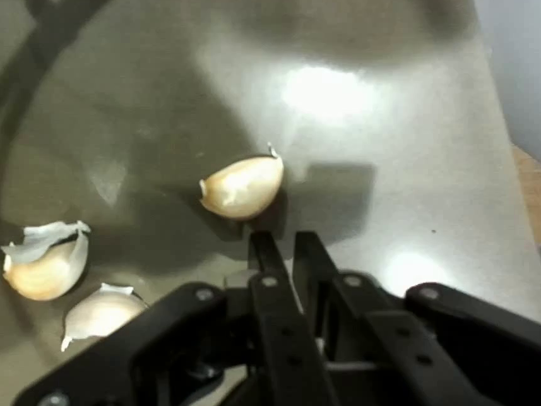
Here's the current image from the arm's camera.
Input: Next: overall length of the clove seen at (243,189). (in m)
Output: 0.031m
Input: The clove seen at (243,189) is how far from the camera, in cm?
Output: 16.5cm
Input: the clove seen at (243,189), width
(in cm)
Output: 2.2cm
